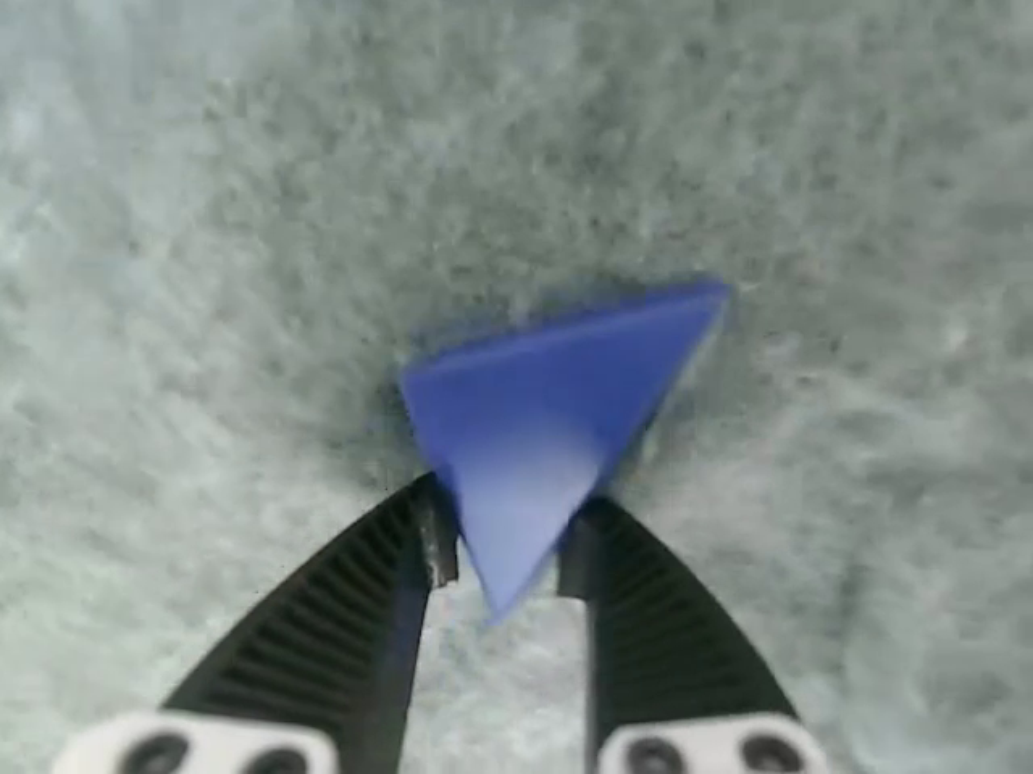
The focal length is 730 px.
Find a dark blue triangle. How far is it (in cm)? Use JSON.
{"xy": [525, 418], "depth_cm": 10.1}
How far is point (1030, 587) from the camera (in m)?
0.10
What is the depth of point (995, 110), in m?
0.08
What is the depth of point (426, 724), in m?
0.13
